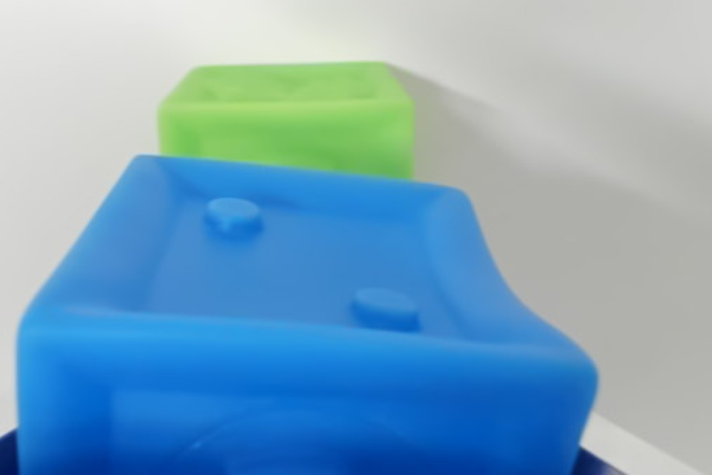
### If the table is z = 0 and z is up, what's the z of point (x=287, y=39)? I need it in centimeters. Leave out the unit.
0.0

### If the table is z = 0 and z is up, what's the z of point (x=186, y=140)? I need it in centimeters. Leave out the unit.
5.6

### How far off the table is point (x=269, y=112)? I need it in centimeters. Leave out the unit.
5.5

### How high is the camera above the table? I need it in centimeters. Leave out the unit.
18.9

